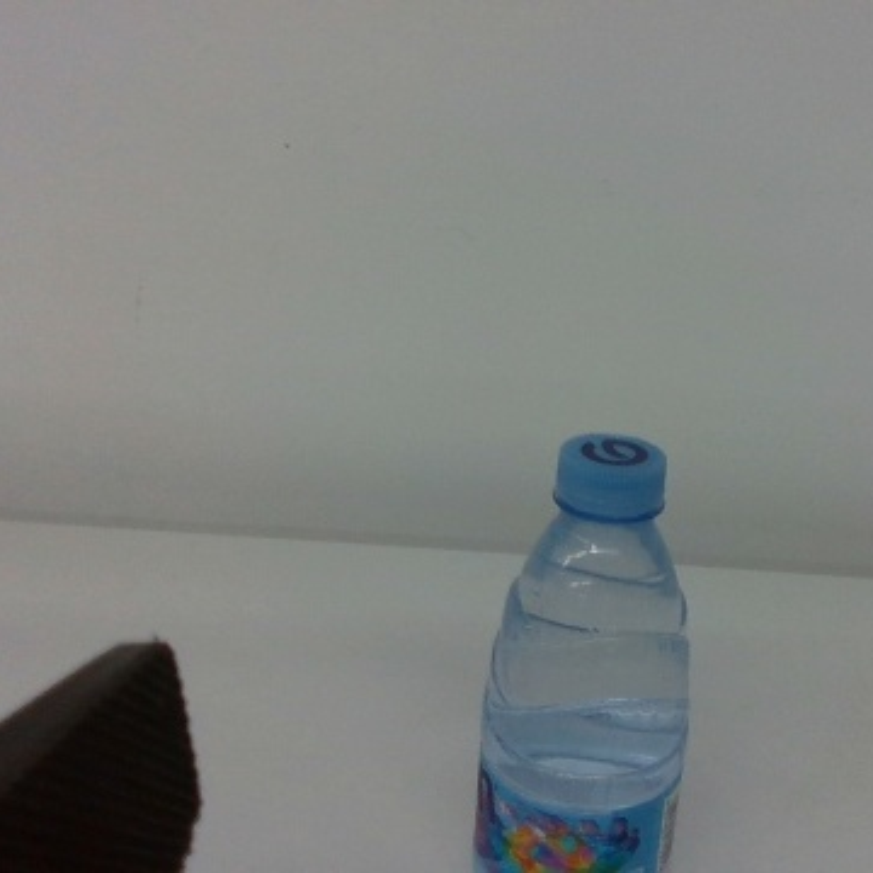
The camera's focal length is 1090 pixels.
State the lateral offset of the bottle with respect to the gripper tips.
left by 0.003 m
Robot self-check: advance 0.3 m in gripper direction; still short of the bottle? Reply YES or NO.
NO
